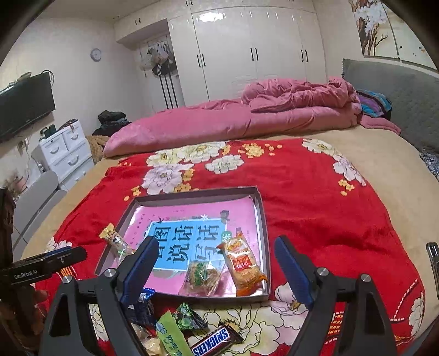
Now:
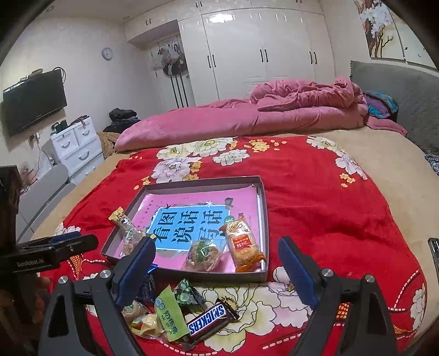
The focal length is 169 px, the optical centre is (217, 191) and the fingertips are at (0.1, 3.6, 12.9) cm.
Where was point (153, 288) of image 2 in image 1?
[153, 313]
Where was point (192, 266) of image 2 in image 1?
[191, 289]
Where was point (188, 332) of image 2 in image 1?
[193, 355]
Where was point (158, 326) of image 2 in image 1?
[162, 351]
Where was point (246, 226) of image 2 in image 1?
[245, 244]
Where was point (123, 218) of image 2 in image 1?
[115, 236]
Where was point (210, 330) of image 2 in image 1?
[214, 353]
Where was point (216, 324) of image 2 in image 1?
[220, 347]
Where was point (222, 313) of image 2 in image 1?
[226, 336]
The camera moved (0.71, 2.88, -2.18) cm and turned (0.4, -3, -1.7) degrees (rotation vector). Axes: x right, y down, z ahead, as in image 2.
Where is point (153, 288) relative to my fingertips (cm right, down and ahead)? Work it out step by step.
Match in image 1: (153, 313)
Lens distortion: too large to triangulate
Depth ≈ 20.6 cm
Right of the camera ≈ -9.4 cm
Down from the camera ≈ 14.3 cm
From the fingertips = (right, down, depth) − fingertips = (-9.4, 14.3, 20.6) − (0.1, 3.6, 12.9) = (-9.5, 10.7, 7.7) cm
Between the fingers? no
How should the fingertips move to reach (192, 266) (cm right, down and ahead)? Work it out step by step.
Match in image 1: (191, 289)
Lens distortion: too large to triangulate
Depth ≈ 22.9 cm
Right of the camera ≈ -3.7 cm
Down from the camera ≈ 10.9 cm
From the fingertips = (right, down, depth) − fingertips = (-3.7, 10.9, 22.9) − (0.1, 3.6, 12.9) = (-3.8, 7.3, 10.0) cm
Between the fingers? no
